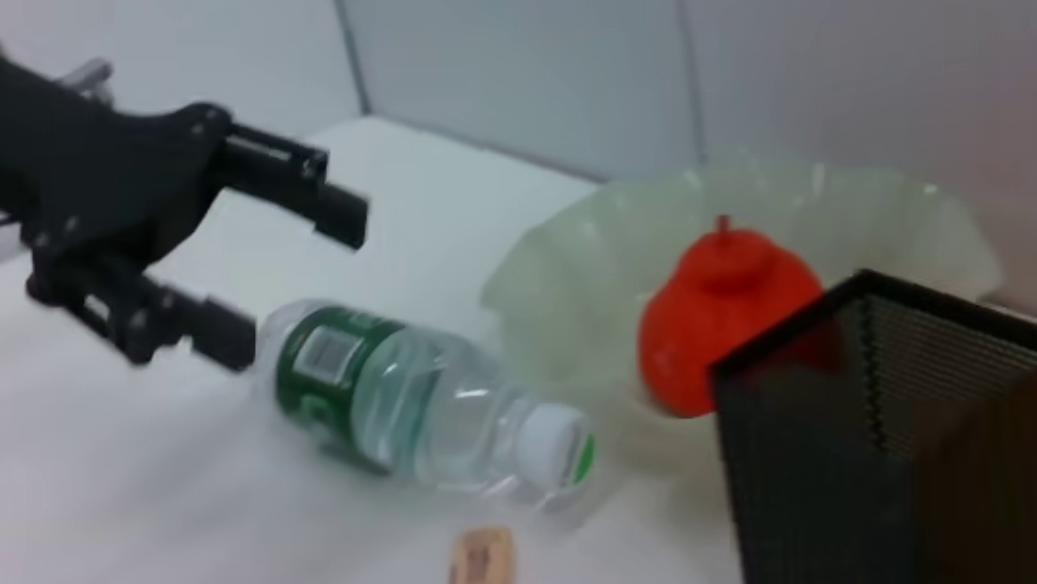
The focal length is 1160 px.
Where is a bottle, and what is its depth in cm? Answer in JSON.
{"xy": [415, 402], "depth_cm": 48.0}
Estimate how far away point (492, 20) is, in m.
0.800
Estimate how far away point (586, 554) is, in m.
0.443
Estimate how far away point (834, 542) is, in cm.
32.0
